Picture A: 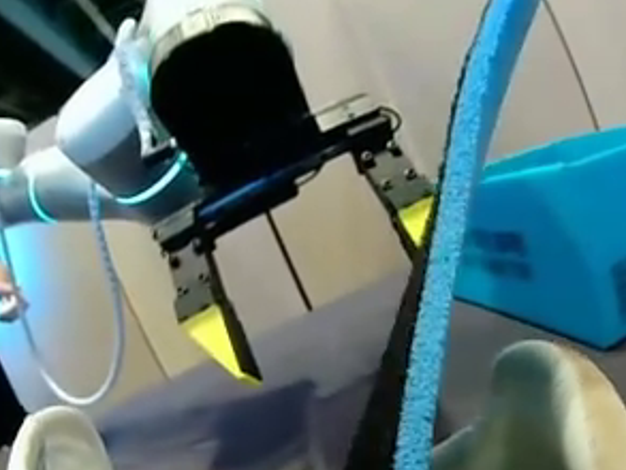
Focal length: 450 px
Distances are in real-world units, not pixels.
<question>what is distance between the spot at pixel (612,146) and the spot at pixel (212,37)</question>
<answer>56.8 cm or so.</answer>
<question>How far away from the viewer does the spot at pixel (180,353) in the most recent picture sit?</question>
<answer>It's roughly 180.4 cm from the lens.</answer>
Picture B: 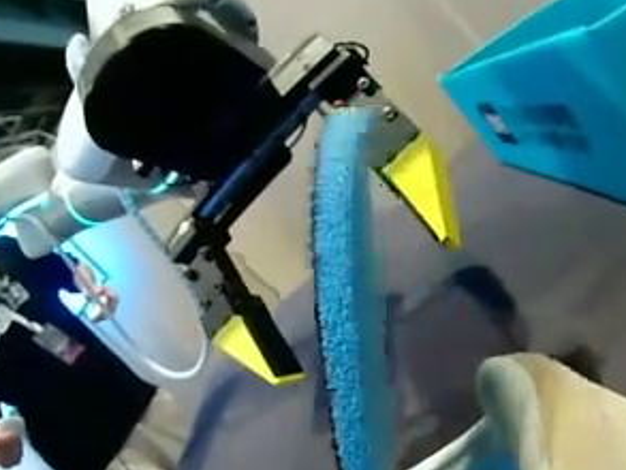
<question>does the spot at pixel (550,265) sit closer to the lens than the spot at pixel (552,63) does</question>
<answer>nope</answer>
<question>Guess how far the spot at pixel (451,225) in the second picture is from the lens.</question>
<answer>It's about 15.2 cm away.</answer>
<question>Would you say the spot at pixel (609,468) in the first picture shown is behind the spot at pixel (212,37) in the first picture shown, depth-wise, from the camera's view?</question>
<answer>nope</answer>
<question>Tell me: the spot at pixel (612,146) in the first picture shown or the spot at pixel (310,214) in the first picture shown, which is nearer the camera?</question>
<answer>The spot at pixel (612,146) in the first picture shown.</answer>
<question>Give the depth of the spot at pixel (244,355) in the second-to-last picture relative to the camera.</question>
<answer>18.5 cm or so.</answer>
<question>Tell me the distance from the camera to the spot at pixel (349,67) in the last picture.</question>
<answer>I'd say 18.4 cm.</answer>
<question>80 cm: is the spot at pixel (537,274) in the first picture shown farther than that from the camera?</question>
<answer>nope</answer>
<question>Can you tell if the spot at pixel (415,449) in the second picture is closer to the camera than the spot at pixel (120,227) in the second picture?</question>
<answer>yep</answer>
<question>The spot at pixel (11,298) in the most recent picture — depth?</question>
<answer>Depth: 98.7 cm.</answer>
